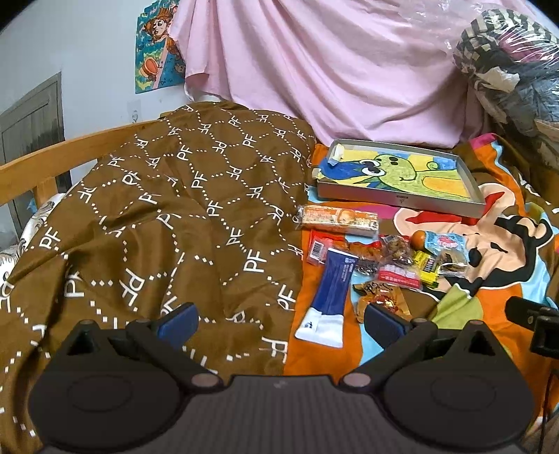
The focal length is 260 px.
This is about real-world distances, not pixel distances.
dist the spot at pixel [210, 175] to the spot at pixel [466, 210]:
49.0 cm
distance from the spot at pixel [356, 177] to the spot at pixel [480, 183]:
30.8 cm
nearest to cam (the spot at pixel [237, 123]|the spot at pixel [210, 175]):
the spot at pixel [210, 175]
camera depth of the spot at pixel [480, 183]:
45.7 cm
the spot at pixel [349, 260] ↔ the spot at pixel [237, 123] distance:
40.1 cm
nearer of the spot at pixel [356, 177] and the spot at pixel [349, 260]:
the spot at pixel [349, 260]
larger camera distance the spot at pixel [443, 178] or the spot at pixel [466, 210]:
the spot at pixel [443, 178]
